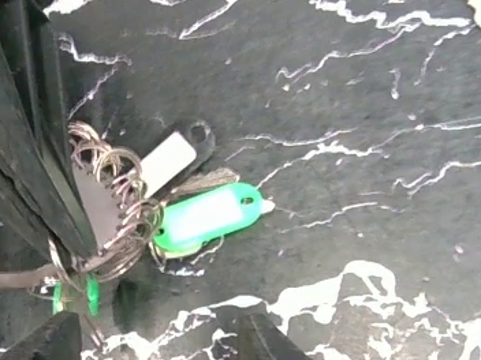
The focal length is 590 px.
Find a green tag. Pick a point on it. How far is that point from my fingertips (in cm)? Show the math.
Where the fingertips would meet: at (155, 324), depth ≈ 14.9 cm
Green tag: at (212, 214), depth ≈ 24.6 cm
Ahead = object depth − fingertip depth = 24.6 − 14.9 = 9.7 cm
Right of the fingertips ≈ 1.8 cm
Down from the fingertips ≈ -3.4 cm
Distance = √(ahead² + right² + down²) = √(9.7² + 1.8² + (-3.4)²) = 10.4 cm
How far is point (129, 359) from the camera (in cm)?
25.3
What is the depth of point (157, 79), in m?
0.27
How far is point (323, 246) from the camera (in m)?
0.25
